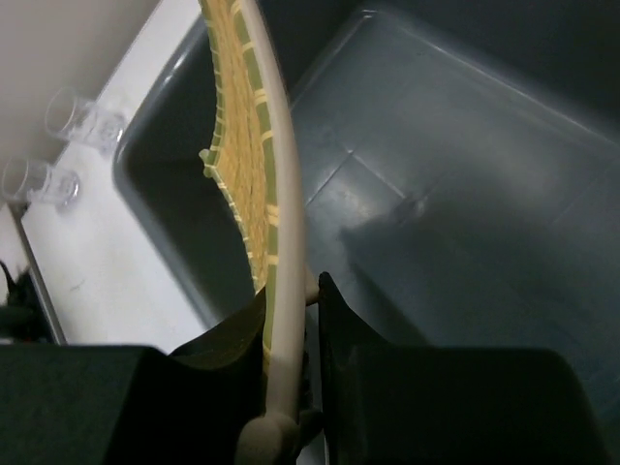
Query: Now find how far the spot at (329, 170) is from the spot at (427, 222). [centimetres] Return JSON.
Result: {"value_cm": 13.0}
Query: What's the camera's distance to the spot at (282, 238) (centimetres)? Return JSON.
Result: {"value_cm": 9.4}
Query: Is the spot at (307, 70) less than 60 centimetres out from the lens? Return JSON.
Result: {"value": true}
